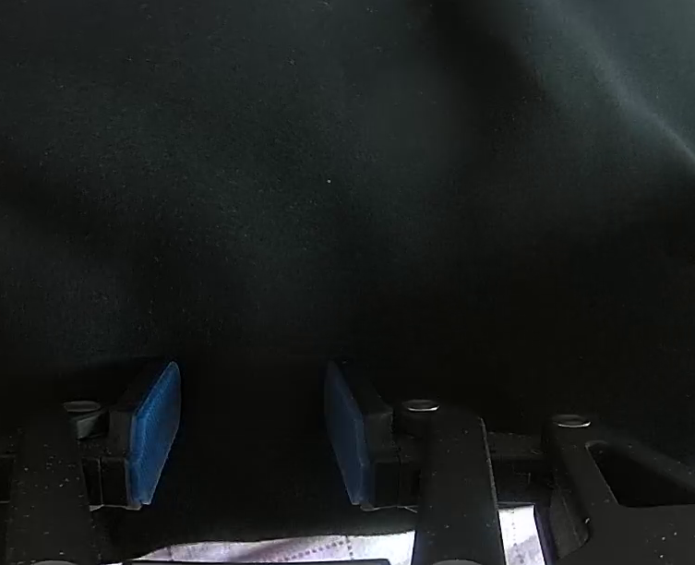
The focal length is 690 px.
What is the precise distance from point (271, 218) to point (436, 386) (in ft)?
0.178

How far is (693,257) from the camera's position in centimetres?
19.5

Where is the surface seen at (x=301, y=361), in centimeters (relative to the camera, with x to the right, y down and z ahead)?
(-1.0, 1.7, 15.2)

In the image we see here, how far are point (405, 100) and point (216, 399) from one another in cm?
8.4

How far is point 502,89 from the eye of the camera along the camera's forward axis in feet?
0.570

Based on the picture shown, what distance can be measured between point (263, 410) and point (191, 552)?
1.46 inches

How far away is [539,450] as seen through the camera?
0.319ft

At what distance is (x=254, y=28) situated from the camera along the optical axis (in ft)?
0.499

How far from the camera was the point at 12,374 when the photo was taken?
13.6 cm

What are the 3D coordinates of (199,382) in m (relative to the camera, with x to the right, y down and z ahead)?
(-0.031, 0.022, 0.145)

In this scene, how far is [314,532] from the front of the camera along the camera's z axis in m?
0.150

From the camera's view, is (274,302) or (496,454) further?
(274,302)

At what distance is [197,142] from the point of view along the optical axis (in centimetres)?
14.7

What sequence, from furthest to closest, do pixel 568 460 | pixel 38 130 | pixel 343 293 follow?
pixel 343 293 > pixel 38 130 > pixel 568 460

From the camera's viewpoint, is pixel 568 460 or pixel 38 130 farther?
pixel 38 130

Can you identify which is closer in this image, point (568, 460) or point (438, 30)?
point (568, 460)

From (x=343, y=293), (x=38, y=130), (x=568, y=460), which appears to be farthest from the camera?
(x=343, y=293)

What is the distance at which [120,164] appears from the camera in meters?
0.141

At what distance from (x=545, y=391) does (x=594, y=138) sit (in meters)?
0.071

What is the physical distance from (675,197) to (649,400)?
6.0cm

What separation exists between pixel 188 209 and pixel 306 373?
0.045m

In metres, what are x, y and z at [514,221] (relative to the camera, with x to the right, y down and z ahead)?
(0.043, -0.015, 0.173)

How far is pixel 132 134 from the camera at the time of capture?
0.142 m
